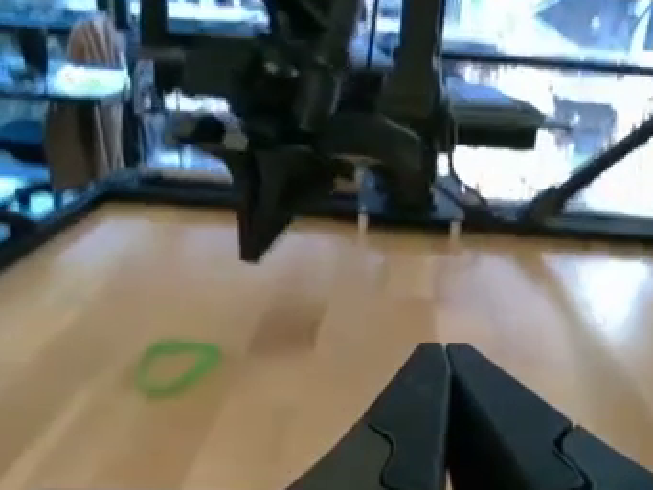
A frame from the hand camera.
Q: In this image, which is closer: pixel (508, 67) or pixel (458, 178)?
A: pixel (458, 178)
Q: Which is at less depth: pixel (297, 228) or pixel (600, 406)?
A: pixel (600, 406)
Q: Which sits in front relative to the camera, pixel (90, 487) or pixel (58, 98)?
A: pixel (90, 487)
Q: Depth reading at pixel (560, 75)?
A: about 247.5 centimetres
Q: Let me check the distance from pixel (560, 75) to pixel (58, 98).
A: about 187.8 centimetres
Q: Find the distance between pixel (297, 228) and pixel (600, 406).
A: about 39.1 centimetres
